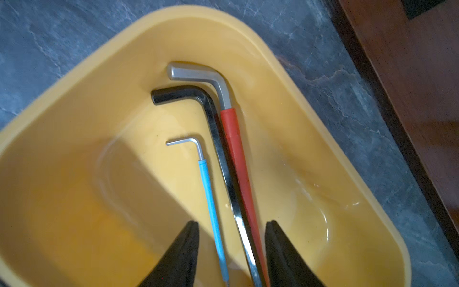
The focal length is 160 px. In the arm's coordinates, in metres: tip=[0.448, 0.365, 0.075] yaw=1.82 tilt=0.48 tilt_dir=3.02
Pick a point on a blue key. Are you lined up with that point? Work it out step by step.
Blue key: pixel (211, 198)
Spot straight below the gripper: (218, 198)
Error right in the image: about -0.008 m
Error up in the image: about 0.002 m
Image right, in the arm's axes = (cos(yaw), sin(yaw)) = (cos(1.82), sin(1.82)) = (-0.247, 0.969)
Image up, in the arm's axes = (-sin(yaw), cos(yaw)) = (-0.969, -0.247)
Move = error right * image right + error up * image up = -0.008 * (-0.247, 0.969) + 0.002 * (-0.969, -0.247) = (0.000, -0.008) m
New position = tip + move = (0.448, 0.365) + (0.000, -0.008) = (0.448, 0.357) m
Distance to move = sqrt(0.000^2 + (-0.008)^2) = 0.008 m
Lined up (within 0.02 m)? 0.008 < 0.02, so yes
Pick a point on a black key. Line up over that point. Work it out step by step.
Black key: pixel (223, 159)
Spot straight below the gripper: (218, 198)
Error right in the image: about 0.002 m
Error up in the image: about 0.036 m
Image right, in the arm's axes = (cos(yaw), sin(yaw)) = (cos(1.82), sin(1.82)) = (-0.247, 0.969)
Image up, in the arm's axes = (-sin(yaw), cos(yaw)) = (-0.969, -0.247)
Move = error right * image right + error up * image up = 0.002 * (-0.247, 0.969) + 0.036 * (-0.969, -0.247) = (-0.035, -0.007) m
New position = tip + move = (0.448, 0.365) + (-0.035, -0.007) = (0.413, 0.358) m
Distance to move = sqrt((-0.035)^2 + (-0.007)^2) = 0.036 m
Lined up before the move (within 0.02 m)? 0.036 >= 0.02, so no
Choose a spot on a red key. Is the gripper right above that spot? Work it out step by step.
Red key: pixel (236, 154)
Spot straight below the gripper: (218, 198)
Error right in the image: about 0.013 m
Error up in the image: about 0.040 m
Image right, in the arm's axes = (cos(yaw), sin(yaw)) = (cos(1.82), sin(1.82)) = (-0.247, 0.969)
Image up, in the arm's axes = (-sin(yaw), cos(yaw)) = (-0.969, -0.247)
Move = error right * image right + error up * image up = 0.013 * (-0.247, 0.969) + 0.040 * (-0.969, -0.247) = (-0.042, 0.003) m
New position = tip + move = (0.448, 0.365) + (-0.042, 0.003) = (0.406, 0.368) m
Distance to move = sqrt((-0.042)^2 + 0.003^2) = 0.042 m
Lined up (within 0.02 m)? 0.042 >= 0.02, so no
